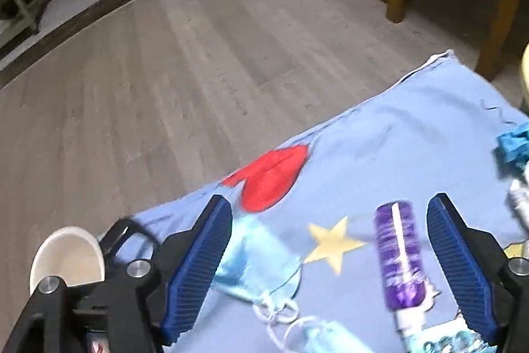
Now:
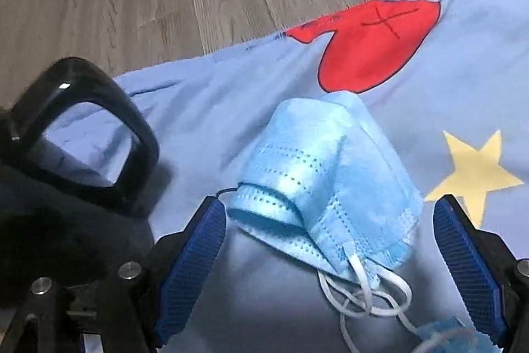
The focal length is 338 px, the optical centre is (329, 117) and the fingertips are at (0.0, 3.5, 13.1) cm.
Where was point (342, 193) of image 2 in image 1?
[251, 261]
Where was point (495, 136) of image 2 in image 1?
[343, 221]
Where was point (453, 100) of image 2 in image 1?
[318, 205]
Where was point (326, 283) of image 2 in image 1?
[257, 307]
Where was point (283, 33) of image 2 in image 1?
[221, 182]
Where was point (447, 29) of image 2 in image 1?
[315, 161]
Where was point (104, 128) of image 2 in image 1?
[136, 243]
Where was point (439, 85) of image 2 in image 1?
[310, 198]
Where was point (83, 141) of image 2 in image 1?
[124, 252]
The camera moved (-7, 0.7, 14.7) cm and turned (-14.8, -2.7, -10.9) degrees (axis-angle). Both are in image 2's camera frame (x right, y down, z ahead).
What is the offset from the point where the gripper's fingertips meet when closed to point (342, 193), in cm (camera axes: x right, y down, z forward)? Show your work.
Match in image 1: (251, 261)
Lens distortion: too large to triangulate
Depth ≈ 12.6 cm
Right of the camera = (x - centre x) * depth / focal length = (342 - 329) * 12.6 / 338 = 0.5 cm
Down from the camera = (y - centre y) * depth / focal length = (193 - 117) * 12.6 / 338 = 2.8 cm
From the fingertips = (right, down, depth) - fingertips = (0.5, 2.8, 12.6) - (0.0, 3.5, 13.1) = (0.5, -0.7, -0.5) cm
Would the fingertips close on that exact spot? yes
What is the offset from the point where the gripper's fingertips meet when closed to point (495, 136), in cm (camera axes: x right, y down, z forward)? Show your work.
Match in image 1: (343, 221)
Lens distortion: too large to triangulate
Depth ≈ 16.1 cm
Right of the camera ≈ 8.6 cm
Down from the camera ≈ 1.0 cm
From the fingertips = (right, down, depth) - fingertips = (8.6, 1.0, 16.1) - (0.0, 3.5, 13.1) = (8.6, -2.5, 3.0) cm
Would the fingertips close on that exact spot? no
